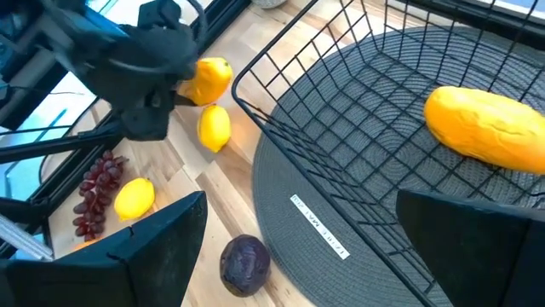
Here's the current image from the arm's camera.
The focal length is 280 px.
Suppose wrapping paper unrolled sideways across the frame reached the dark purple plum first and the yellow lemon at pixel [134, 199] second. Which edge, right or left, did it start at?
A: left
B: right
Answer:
B
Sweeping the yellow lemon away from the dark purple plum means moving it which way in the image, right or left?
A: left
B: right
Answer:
A
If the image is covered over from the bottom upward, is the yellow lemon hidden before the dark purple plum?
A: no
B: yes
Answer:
A
